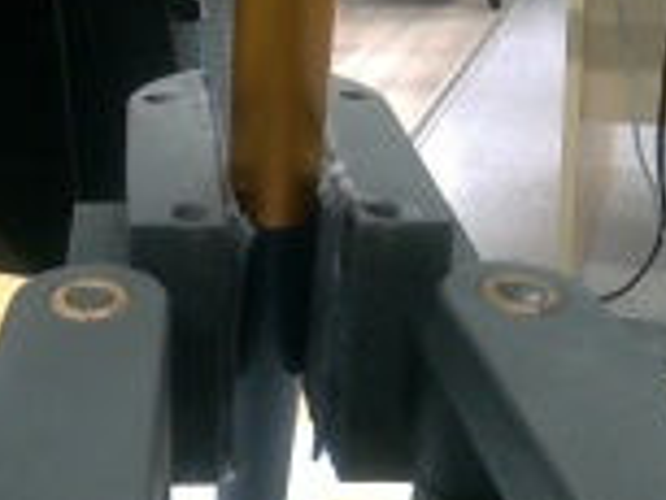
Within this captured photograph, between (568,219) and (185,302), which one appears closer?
(185,302)

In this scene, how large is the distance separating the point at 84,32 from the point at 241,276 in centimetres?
135.0

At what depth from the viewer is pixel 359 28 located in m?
3.188

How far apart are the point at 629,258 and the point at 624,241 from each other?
0.058 metres

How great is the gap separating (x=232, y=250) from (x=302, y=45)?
0.067ft

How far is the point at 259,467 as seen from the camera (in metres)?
0.107

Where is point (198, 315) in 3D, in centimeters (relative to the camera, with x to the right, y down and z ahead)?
(-1.2, 0.6, 8.4)

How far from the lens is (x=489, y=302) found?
78 mm

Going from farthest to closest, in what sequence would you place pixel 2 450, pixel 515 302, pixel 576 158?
1. pixel 576 158
2. pixel 515 302
3. pixel 2 450

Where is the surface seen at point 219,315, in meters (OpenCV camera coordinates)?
(-0.010, 0.006, 0.084)

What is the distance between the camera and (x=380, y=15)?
129.94 inches

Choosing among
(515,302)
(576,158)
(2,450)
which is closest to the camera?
(2,450)

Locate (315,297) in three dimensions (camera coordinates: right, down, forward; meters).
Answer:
(-0.002, 0.005, 0.096)

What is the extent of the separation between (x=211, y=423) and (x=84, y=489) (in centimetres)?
3.3

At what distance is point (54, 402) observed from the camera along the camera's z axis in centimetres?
6.2

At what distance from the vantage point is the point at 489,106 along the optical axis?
247.3cm

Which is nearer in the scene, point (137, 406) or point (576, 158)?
point (137, 406)

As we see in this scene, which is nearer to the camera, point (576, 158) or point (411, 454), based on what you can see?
point (411, 454)

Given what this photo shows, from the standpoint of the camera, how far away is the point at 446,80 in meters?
2.671

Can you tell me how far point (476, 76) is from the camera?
2.670 metres

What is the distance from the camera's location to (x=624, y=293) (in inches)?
69.77

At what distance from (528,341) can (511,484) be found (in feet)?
0.036

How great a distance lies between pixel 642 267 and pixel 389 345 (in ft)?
5.887
